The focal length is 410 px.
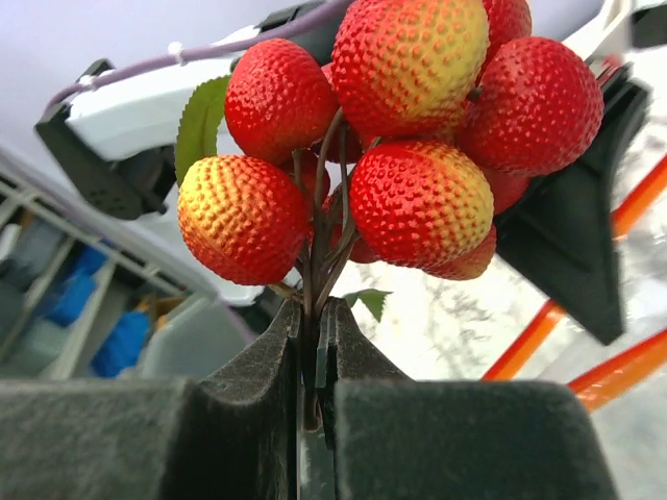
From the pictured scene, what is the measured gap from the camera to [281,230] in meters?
0.108

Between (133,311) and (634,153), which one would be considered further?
(133,311)

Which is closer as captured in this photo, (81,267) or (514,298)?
(514,298)

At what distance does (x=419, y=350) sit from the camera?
0.514 meters

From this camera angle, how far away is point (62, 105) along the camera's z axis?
336 millimetres

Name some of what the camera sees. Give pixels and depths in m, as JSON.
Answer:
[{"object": "red fruits", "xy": [417, 197], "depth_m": 0.100}]

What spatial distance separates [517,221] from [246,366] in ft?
0.583

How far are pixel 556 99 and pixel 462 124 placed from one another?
2.3 centimetres

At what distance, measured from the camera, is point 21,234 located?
2.203 metres

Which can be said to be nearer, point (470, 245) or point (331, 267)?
point (470, 245)

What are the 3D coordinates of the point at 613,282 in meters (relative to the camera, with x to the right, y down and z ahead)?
(0.135, 0.015, 0.197)

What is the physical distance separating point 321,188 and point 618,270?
6.35 inches

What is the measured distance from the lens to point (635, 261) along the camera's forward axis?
0.407 meters

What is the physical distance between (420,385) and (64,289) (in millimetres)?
2765

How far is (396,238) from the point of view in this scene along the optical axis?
104mm

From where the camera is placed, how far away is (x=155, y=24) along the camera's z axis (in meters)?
0.600

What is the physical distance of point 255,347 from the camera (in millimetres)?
96

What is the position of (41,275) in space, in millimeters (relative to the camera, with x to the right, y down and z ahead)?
(-1604, 129, 2211)
